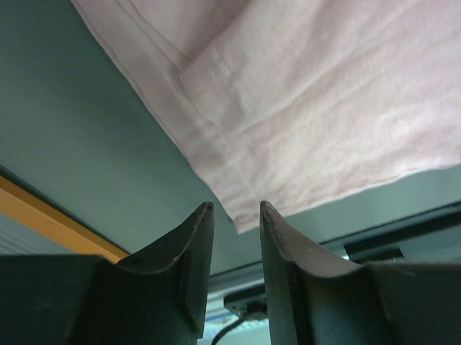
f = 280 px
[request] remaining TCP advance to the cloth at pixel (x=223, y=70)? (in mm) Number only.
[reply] 27
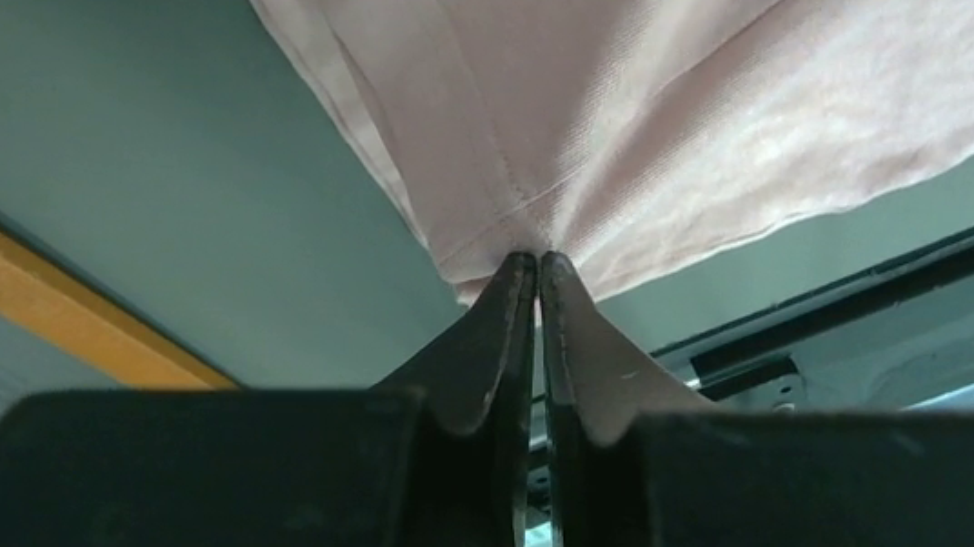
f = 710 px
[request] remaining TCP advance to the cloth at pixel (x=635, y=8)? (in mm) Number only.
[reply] 80
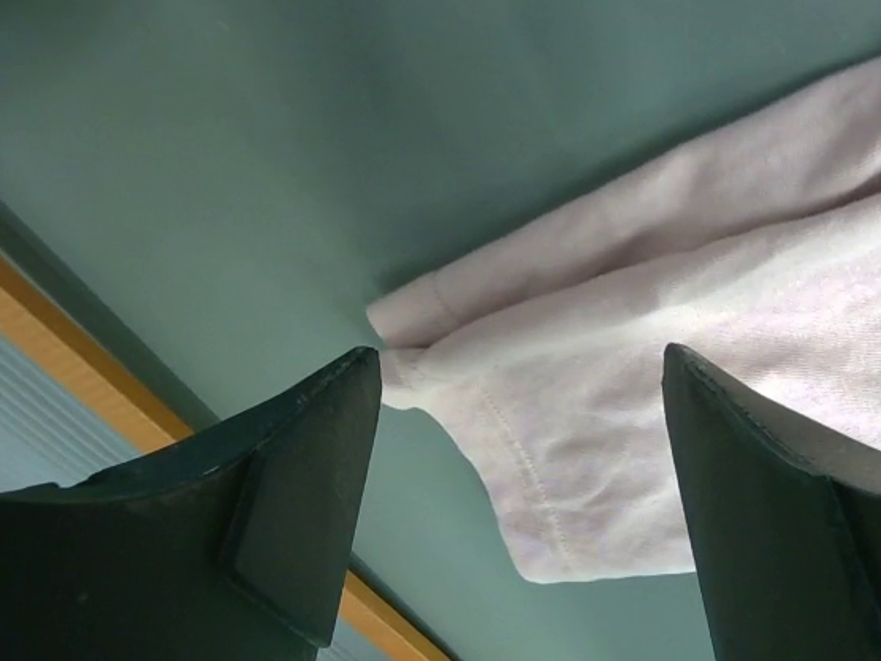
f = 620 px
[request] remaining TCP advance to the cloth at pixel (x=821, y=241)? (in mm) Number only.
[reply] 20
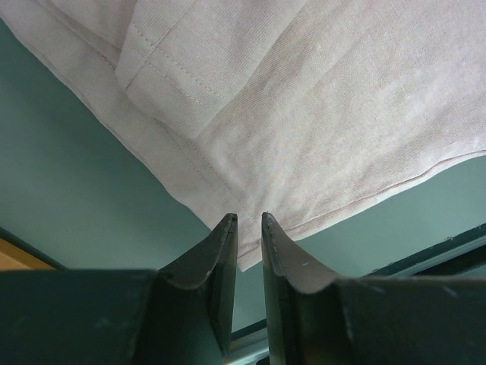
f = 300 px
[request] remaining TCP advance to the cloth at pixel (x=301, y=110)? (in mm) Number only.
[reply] 37
